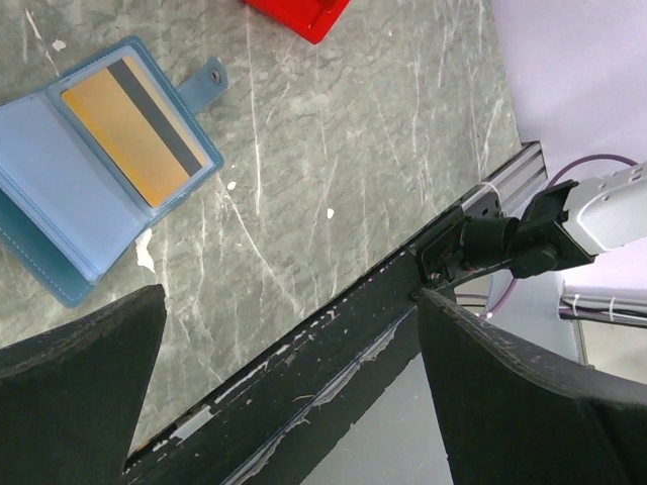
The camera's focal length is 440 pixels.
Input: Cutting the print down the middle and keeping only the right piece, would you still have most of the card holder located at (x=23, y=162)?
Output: no
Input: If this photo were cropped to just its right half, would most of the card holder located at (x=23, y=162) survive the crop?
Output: no
